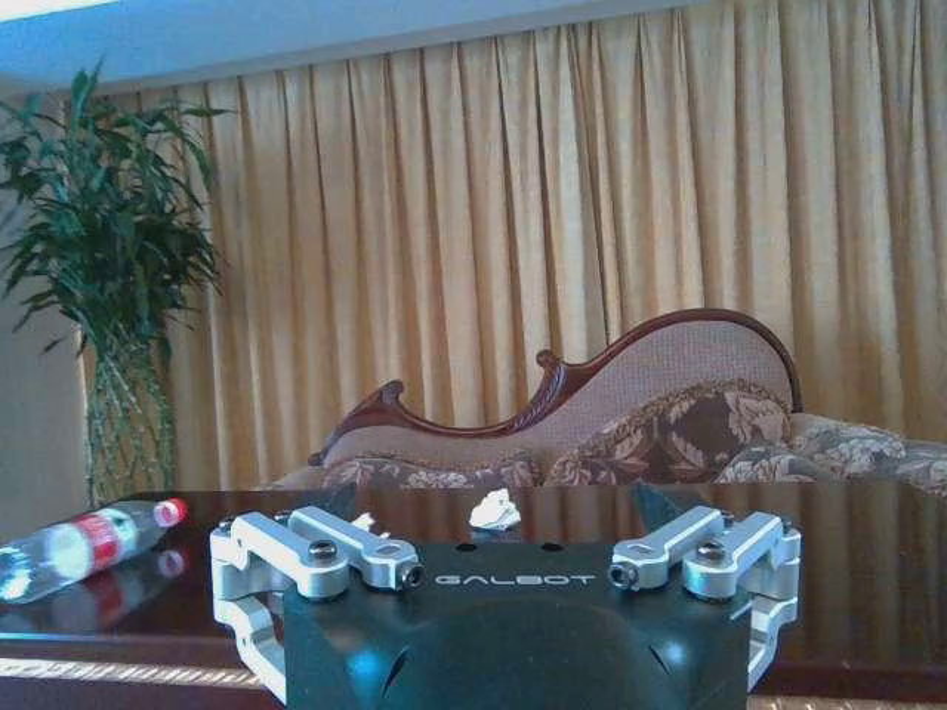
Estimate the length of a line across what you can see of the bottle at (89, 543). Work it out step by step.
True size ≈ 6.0 cm
Opposite edges: (78, 517), (100, 569)
Size in pixels = √((100 − 78)² + (569 − 517)²) = 56 px
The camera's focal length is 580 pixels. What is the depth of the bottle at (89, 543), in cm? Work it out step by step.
Depth = focal length × true size ÷ size in pixels = 580 × 6.0 ÷ 56 = 62.1 cm
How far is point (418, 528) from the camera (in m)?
0.685
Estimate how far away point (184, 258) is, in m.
2.191
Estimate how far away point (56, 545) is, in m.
0.577
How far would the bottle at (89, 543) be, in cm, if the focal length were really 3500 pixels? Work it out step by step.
Depth = focal length × true size ÷ size in pixels = 3500 × 6.0 ÷ 56 = 375.0 cm
